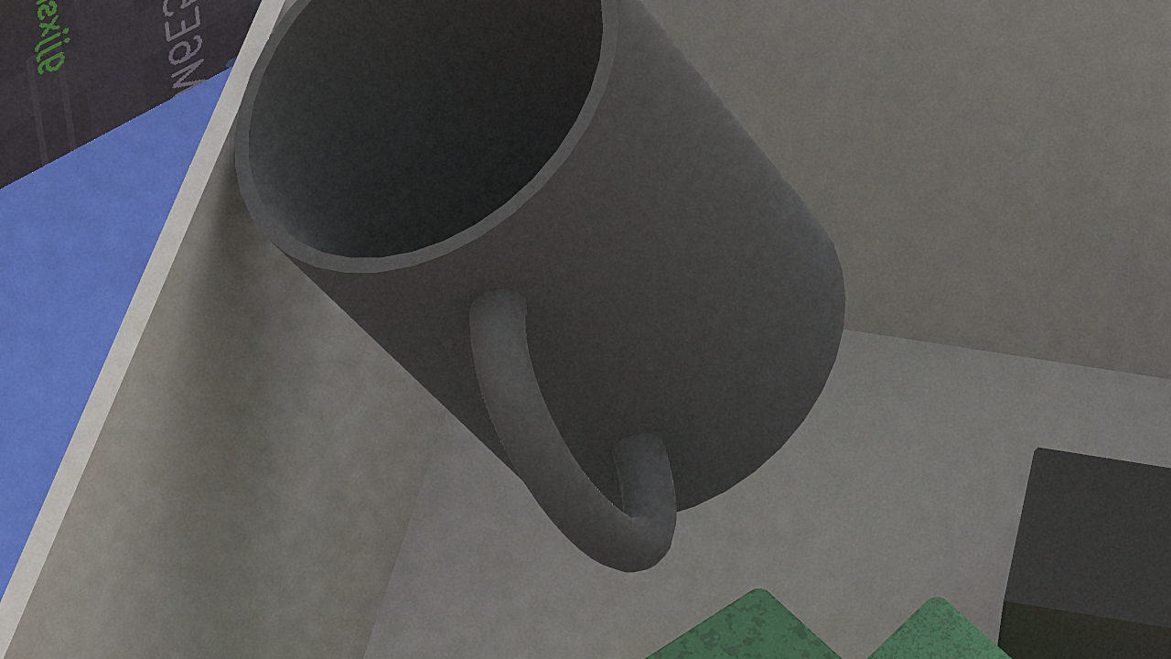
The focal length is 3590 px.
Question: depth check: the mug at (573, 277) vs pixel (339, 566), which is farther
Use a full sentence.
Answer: Of the pair the mug at (573, 277) and pixel (339, 566), the one farther out is pixel (339, 566).

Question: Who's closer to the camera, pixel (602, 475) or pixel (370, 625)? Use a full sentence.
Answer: Measured from the camera, the closer of pixel (602, 475) and pixel (370, 625) is pixel (602, 475).

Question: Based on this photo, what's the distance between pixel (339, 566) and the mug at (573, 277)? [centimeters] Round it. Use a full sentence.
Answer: The straight-line distance between pixel (339, 566) and the mug at (573, 277) is 19 centimetres.

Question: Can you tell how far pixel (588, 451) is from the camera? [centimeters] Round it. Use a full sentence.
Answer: The z-distance from the camera to pixel (588, 451) is 68 centimetres.

